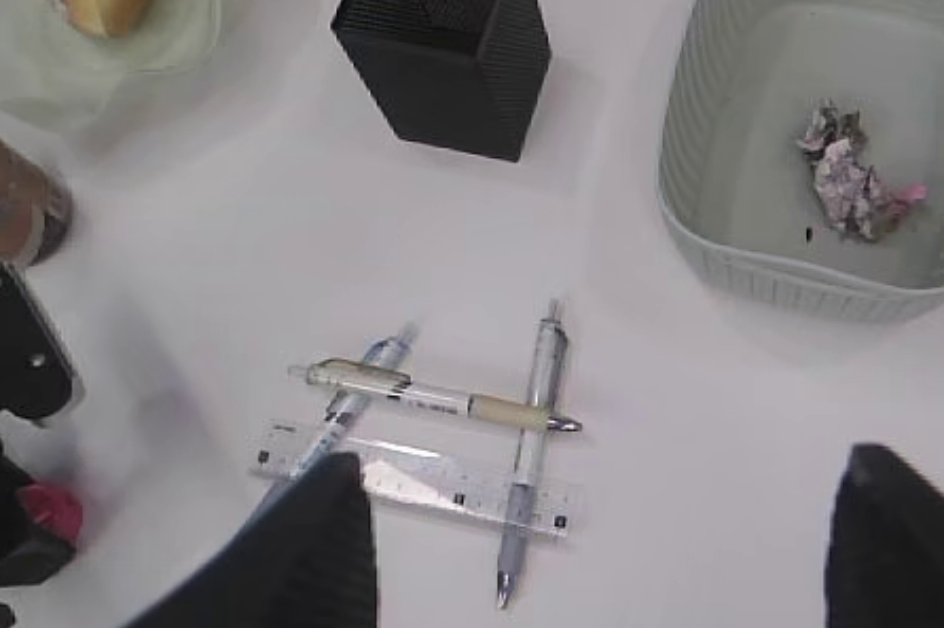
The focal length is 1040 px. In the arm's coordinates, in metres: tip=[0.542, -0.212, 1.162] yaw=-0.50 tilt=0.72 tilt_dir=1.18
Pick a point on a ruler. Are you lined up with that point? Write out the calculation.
Ruler: at (443, 485)
Going straight down, the gripper lands at: (661, 548)
Offset right in the picture ~ -0.104 m
Offset up in the picture ~ 0.031 m
Picture right, in the arm's axes = (cos(yaw), sin(yaw)) = (cos(-0.50), sin(-0.50)) = (0.878, -0.479)
Picture up, in the arm's axes = (-sin(yaw), cos(yaw)) = (0.479, 0.878)
Move = offset right * picture right + offset up * picture up = -0.104 * (0.878, -0.479) + 0.031 * (0.479, 0.878) = (-0.076, 0.077) m
Goal = tip + move = (0.542, -0.212) + (-0.076, 0.077) = (0.466, -0.135) m
Distance to move = sqrt((-0.076)**2 + 0.077**2) = 0.108 m
Lined up (within 0.02 m)? 0.108 >= 0.02, so no
